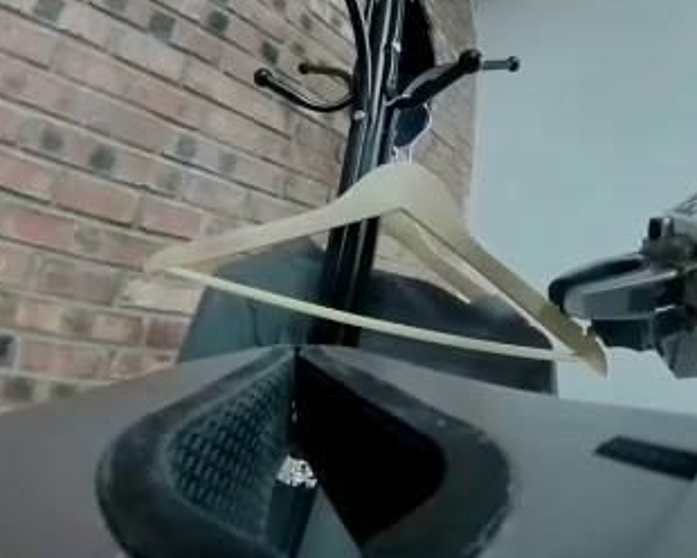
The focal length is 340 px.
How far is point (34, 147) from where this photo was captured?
0.989 feet

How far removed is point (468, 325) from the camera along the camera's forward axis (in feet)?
1.224

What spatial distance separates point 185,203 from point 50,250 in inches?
8.25

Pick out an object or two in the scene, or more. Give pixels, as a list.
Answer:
- hanger [381,271]

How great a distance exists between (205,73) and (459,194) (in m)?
0.949

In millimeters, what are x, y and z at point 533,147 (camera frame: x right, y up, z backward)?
(671, 426, -1090)

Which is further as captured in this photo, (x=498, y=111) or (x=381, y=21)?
(x=498, y=111)

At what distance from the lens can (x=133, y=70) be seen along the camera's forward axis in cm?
36.5

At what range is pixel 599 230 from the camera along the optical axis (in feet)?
3.182

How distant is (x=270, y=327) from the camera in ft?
1.440

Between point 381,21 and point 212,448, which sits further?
point 381,21

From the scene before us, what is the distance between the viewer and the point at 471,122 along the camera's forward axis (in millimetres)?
1183

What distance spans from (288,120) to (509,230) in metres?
0.881

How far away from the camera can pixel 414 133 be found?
0.504 m

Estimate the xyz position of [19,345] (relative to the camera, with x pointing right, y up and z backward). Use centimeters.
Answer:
(-42.5, -12.1, -34.2)

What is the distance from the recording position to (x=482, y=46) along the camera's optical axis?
46.81 inches

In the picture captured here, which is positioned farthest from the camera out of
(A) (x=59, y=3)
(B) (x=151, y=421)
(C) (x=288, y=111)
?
(C) (x=288, y=111)

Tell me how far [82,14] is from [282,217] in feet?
1.580
